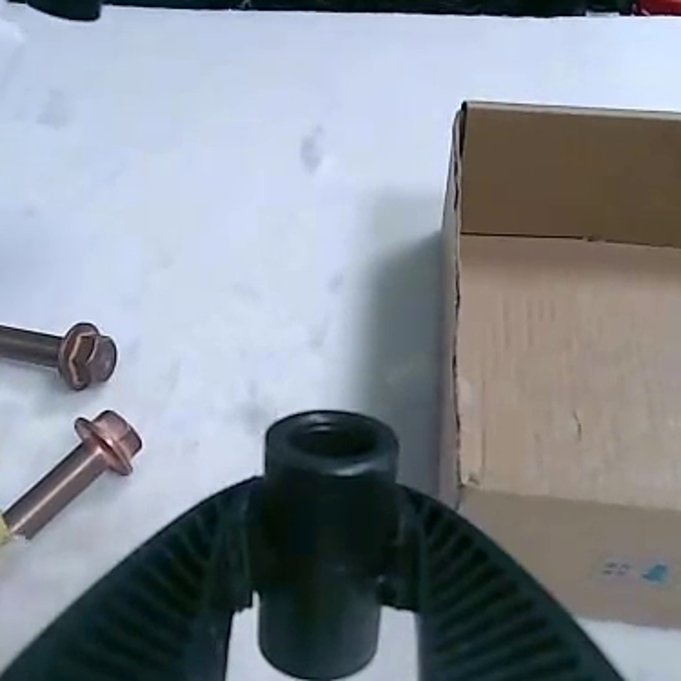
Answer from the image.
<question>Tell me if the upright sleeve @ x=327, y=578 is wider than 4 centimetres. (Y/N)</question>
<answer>N.</answer>
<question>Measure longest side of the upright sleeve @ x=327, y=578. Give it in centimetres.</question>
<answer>around 4.2 centimetres</answer>
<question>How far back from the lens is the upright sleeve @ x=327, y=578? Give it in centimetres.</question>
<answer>I'd say 11.9 centimetres.</answer>
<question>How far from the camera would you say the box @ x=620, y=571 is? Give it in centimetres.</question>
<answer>Approximately 17.5 centimetres.</answer>
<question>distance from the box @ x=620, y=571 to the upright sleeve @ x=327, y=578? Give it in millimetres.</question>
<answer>Just about 83 millimetres.</answer>
